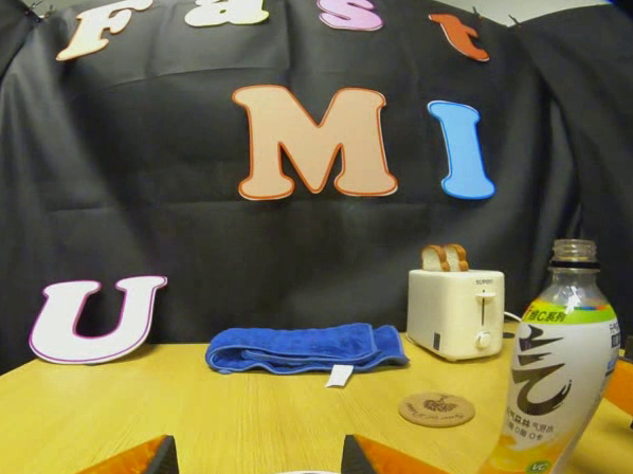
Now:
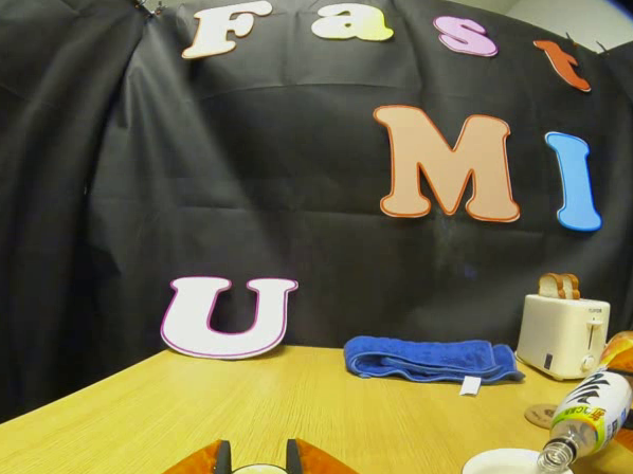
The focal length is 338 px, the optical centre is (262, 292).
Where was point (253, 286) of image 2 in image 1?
[121, 285]
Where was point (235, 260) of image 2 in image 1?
[104, 261]
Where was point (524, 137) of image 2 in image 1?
[404, 107]
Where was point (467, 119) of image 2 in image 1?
[337, 93]
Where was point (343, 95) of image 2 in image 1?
[206, 81]
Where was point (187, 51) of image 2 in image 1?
[62, 53]
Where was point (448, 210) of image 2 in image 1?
[314, 188]
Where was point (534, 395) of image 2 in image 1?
[420, 380]
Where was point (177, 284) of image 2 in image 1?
[48, 291]
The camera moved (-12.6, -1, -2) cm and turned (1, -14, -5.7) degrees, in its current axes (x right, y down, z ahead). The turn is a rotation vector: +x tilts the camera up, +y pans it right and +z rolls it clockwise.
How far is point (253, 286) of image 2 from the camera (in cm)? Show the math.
Same point in image 1: (121, 285)
Lens distortion: too large to triangulate
Estimated depth ≈ 90.0 cm
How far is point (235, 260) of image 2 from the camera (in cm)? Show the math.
Same point in image 1: (104, 261)
Lens distortion: too large to triangulate
Estimated depth ≈ 91.5 cm
